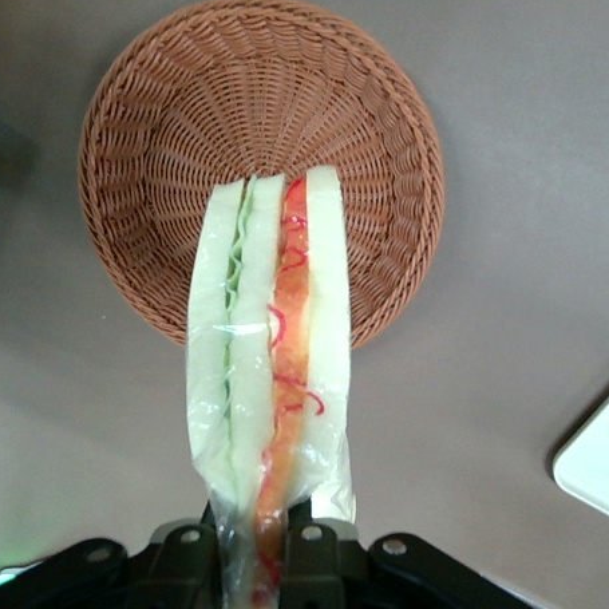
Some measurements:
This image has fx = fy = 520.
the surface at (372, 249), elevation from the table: 1.8 cm
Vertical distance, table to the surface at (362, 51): 5.8 cm
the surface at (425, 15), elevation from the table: 0.0 cm
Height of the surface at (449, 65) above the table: 0.0 cm
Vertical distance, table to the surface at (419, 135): 6.2 cm
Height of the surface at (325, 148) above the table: 2.2 cm
